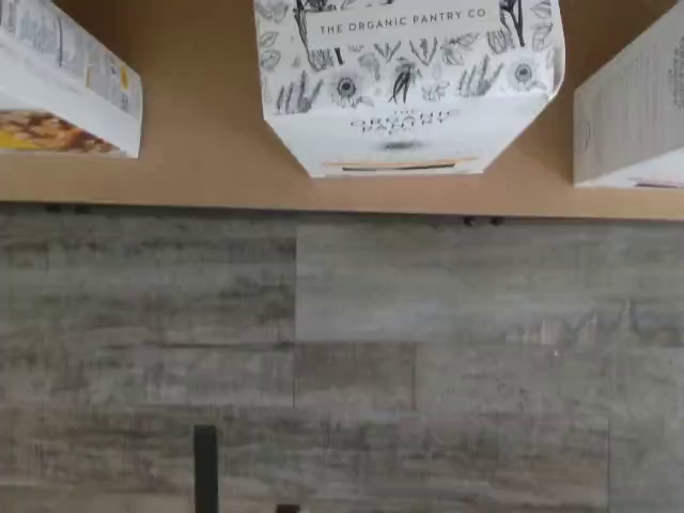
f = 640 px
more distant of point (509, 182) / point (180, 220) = point (180, 220)
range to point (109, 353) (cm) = 53
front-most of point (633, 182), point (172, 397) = point (633, 182)
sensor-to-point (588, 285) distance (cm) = 51
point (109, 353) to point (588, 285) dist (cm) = 39
